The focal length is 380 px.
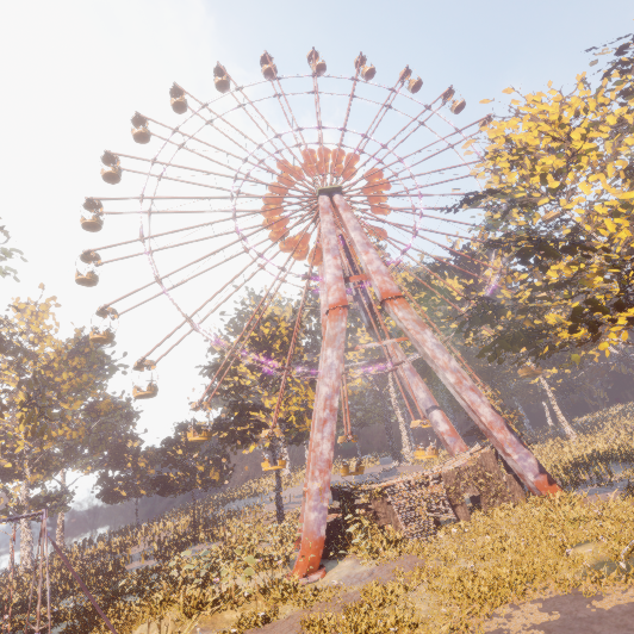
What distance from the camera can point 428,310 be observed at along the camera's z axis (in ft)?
211

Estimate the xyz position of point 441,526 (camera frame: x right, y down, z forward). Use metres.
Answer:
(7.61, 12.74, 23.77)

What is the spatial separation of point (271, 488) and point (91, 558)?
2471cm

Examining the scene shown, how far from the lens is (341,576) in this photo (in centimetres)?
1979

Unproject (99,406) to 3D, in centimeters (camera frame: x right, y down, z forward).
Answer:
(-2603, 1068, 4591)

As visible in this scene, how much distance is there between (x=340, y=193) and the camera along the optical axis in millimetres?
33631

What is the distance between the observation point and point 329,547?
2344 centimetres

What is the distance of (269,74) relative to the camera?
139 feet

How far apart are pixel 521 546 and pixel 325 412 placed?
11748mm

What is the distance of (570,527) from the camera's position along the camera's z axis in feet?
59.3

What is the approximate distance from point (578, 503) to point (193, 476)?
36163 millimetres

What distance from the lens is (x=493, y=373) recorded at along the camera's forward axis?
51.5 meters

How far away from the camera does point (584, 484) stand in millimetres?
27133

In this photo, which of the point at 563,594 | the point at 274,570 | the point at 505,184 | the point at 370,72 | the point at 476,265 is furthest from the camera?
the point at 476,265

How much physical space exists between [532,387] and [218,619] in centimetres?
7456

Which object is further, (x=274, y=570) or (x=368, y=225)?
(x=368, y=225)

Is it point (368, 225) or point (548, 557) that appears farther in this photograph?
point (368, 225)

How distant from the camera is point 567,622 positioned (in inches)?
448

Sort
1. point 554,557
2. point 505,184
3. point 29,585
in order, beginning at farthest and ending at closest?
1. point 29,585
2. point 505,184
3. point 554,557

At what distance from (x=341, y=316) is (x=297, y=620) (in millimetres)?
17351

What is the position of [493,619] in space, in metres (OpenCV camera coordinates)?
(5.68, 9.67, 12.59)

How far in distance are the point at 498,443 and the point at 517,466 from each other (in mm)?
1572

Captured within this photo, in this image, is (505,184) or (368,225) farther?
(368,225)
